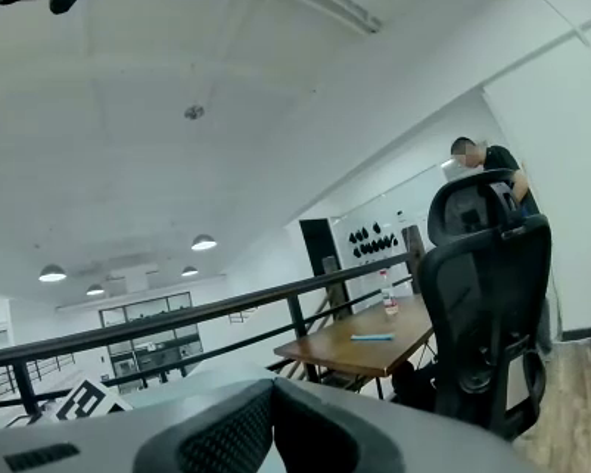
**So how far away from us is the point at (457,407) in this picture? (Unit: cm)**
48.2

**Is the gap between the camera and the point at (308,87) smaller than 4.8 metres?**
Yep

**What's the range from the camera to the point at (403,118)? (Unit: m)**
2.037

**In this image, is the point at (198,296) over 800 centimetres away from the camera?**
Nope

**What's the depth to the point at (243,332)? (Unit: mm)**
2359

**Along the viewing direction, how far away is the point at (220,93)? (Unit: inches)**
102.3

